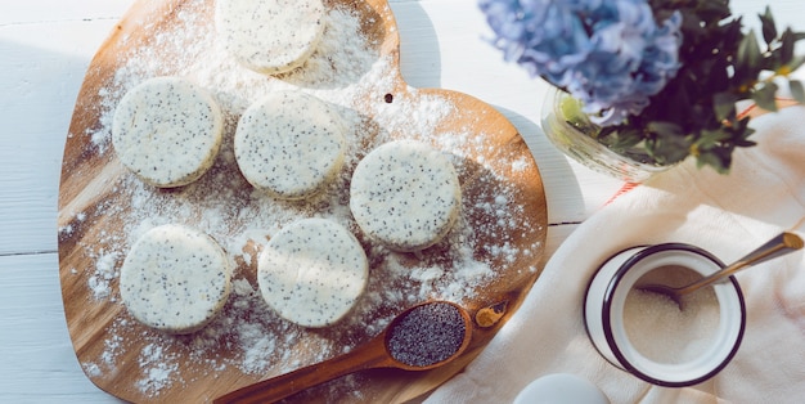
[request] 190 millimetres wide hole, the white enamel rim jar near (615, 300) pass or not
Answer yes or no.
[reply] yes
